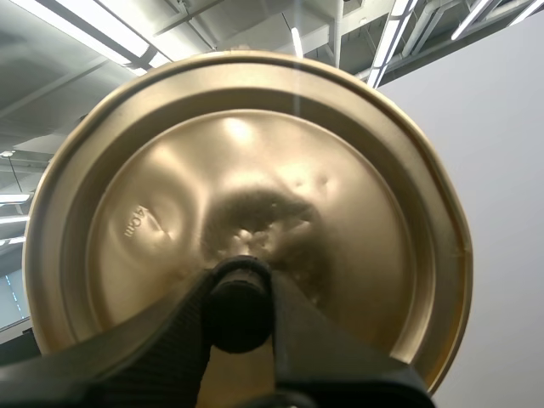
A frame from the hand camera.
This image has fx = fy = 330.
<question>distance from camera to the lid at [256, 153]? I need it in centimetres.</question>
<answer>Roughly 15.5 cm from the viewpoint.</answer>
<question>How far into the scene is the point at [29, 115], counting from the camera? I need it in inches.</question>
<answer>I'd say 129.9 in.</answer>
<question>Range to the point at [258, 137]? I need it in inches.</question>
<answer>6.1 in, roughly.</answer>
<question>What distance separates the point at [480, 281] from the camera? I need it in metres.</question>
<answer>Close to 0.445 m.</answer>
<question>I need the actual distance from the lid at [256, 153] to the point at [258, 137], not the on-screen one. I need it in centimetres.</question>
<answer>It comes to 0.8 cm.</answer>
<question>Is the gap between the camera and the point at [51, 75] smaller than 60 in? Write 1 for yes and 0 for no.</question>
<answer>0</answer>
